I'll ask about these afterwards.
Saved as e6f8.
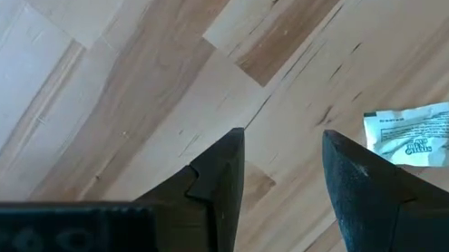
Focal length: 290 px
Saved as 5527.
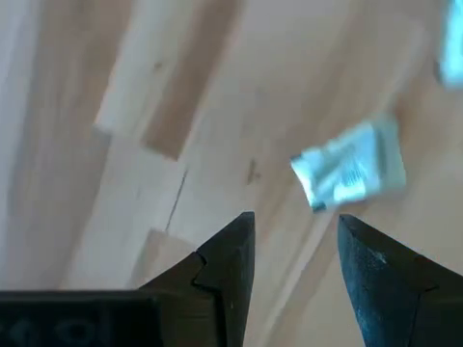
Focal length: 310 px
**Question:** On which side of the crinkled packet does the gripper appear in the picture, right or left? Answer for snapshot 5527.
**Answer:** left

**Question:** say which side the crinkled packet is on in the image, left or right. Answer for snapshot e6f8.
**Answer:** right

